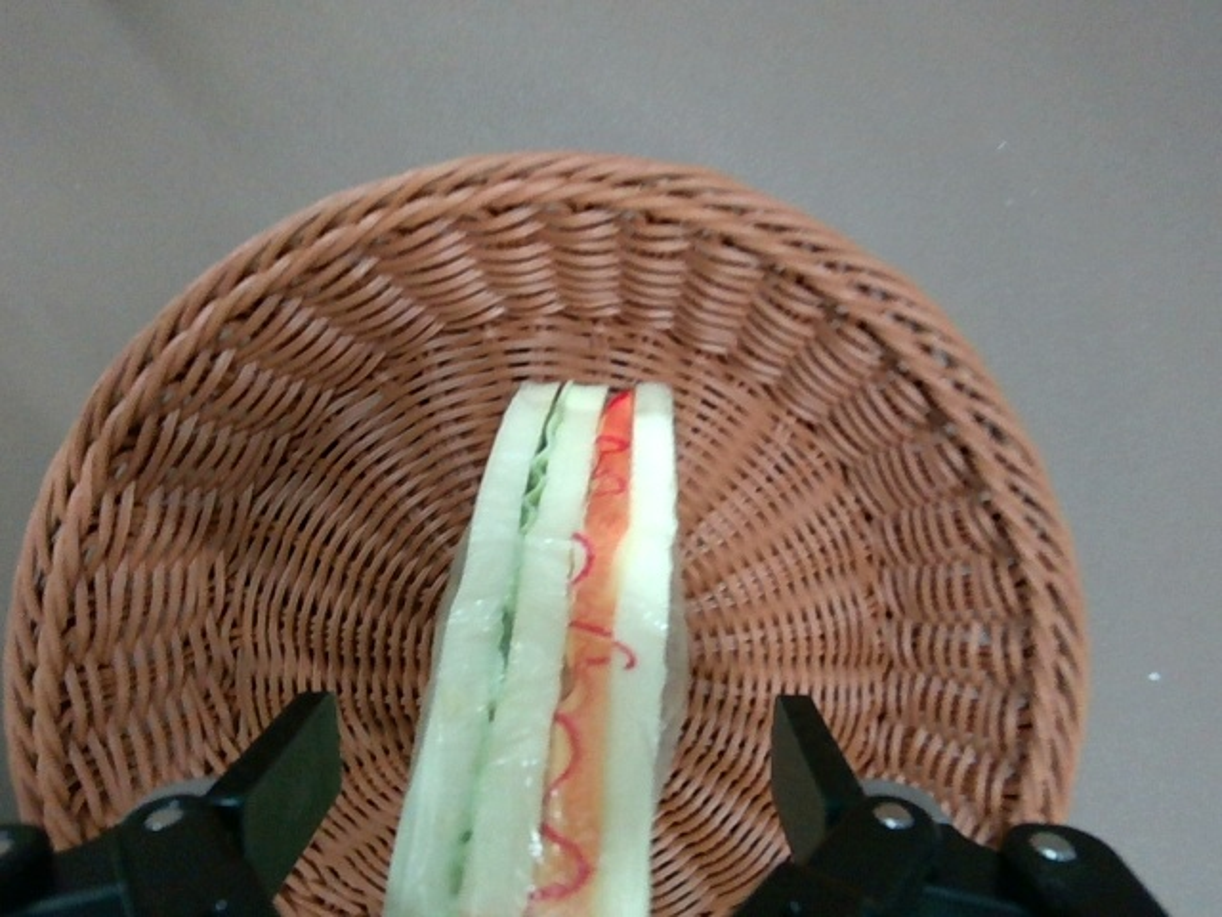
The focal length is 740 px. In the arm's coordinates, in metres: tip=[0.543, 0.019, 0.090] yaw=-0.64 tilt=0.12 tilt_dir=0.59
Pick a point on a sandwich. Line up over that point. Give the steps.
Sandwich: pixel (554, 669)
Where the gripper would land: (561, 705)
Gap right in the image ≈ -0.001 m
Gap up in the image ≈ 0.011 m
Image right, in the arm's axes = (cos(yaw), sin(yaw)) = (cos(-0.64), sin(-0.64)) = (0.802, -0.597)
Image up, in the arm's axes = (-sin(yaw), cos(yaw)) = (0.597, 0.802)
Move = gap right · image right + gap up · image up = -0.001 · (0.802, -0.597) + 0.011 · (0.597, 0.802) = (0.006, 0.009) m
Goal = tip + move = (0.543, 0.019) + (0.006, 0.009) = (0.549, 0.028) m
Length of the move = √(0.006² + 0.009²) = 0.011 m
Lined up to begin with (within 0.02 m)? 0.011 < 0.02, so yes
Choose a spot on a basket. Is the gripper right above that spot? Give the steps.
Basket: pixel (860, 459)
Where the gripper would land: (561, 705)
Gap right in the image ≈ 0.092 m
Gap up in the image ≈ 0.050 m
Image right, in the arm's axes = (cos(yaw), sin(yaw)) = (cos(-0.64), sin(-0.64)) = (0.802, -0.597)
Image up, in the arm's axes = (-sin(yaw), cos(yaw)) = (0.597, 0.802)
Move = gap right · image right + gap up · image up = 0.092 · (0.802, -0.597) + 0.050 · (0.597, 0.802) = (0.104, -0.015) m
Goal = tip + move = (0.543, 0.019) + (0.104, -0.015) = (0.647, 0.004) m
Length of the move = √(0.104² + (-0.015)²) = 0.105 m
Lined up (within 0.02 m)? 0.105 ≥ 0.02, so no
